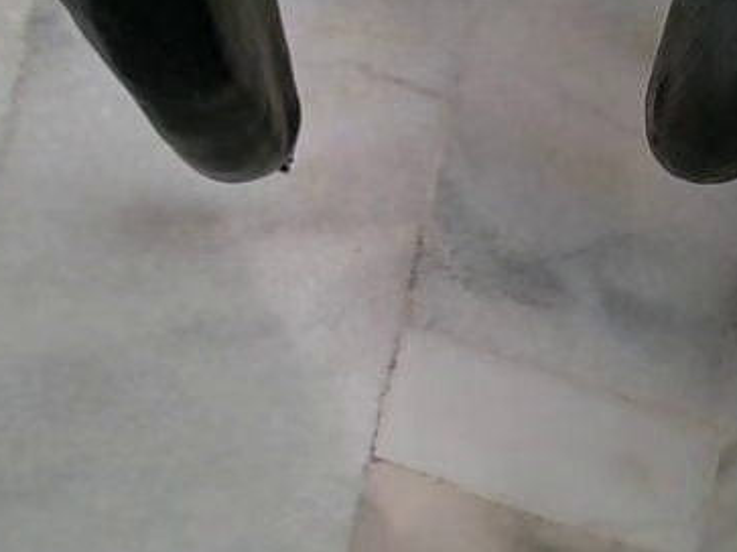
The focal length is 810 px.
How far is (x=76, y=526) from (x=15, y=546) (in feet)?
0.161

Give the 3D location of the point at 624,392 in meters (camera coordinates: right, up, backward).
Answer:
(0.218, -0.100, -0.672)

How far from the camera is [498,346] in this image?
25.94 inches

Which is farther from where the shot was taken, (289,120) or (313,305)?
(313,305)

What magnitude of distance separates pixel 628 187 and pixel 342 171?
232 mm

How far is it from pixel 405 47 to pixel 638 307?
0.288 metres

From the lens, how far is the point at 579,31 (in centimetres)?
60.3

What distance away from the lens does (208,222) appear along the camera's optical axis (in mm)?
634

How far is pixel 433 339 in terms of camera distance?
65.6cm

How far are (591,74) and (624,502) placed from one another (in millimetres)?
376

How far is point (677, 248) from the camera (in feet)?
2.116

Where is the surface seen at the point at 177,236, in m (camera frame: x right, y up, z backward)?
(-0.146, 0.032, -0.636)

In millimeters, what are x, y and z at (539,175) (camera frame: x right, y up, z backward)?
(137, 81, -628)

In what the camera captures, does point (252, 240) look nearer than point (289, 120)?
No

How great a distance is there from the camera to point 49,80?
2.023ft

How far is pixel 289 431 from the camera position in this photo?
66.7cm

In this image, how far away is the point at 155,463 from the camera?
67.0 cm

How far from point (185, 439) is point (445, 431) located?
0.209 m

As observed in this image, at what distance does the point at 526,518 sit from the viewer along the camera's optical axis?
0.699 metres

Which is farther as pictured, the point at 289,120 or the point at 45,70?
the point at 45,70

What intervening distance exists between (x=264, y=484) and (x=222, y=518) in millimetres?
44
